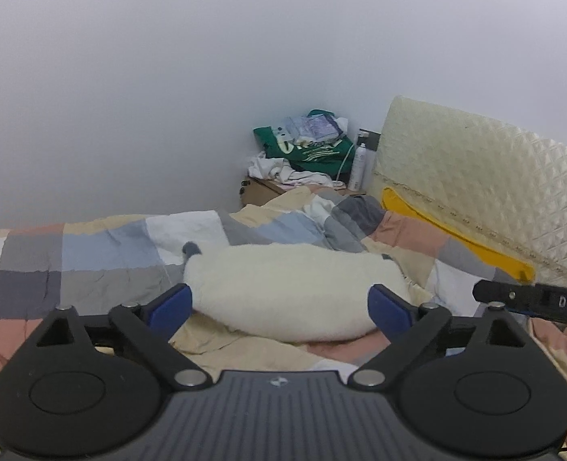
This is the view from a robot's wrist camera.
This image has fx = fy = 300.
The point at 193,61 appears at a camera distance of 1125 mm.
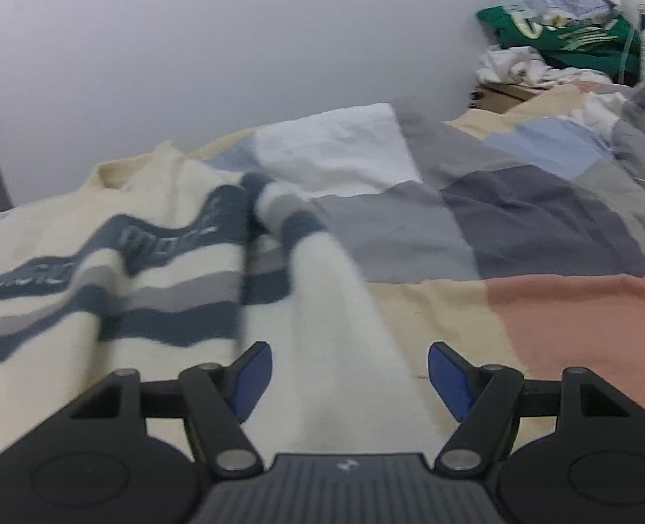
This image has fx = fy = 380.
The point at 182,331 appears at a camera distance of 260 mm.
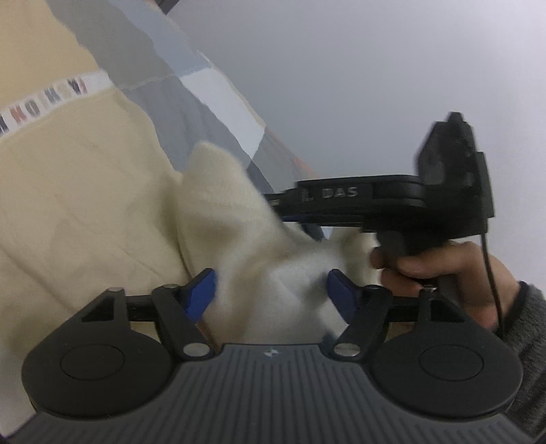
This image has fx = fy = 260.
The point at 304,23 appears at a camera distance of 827 mm.
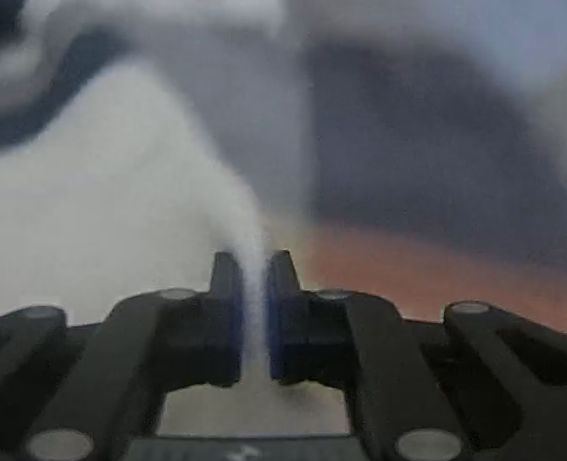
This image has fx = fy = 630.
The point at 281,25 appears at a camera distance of 412 mm.
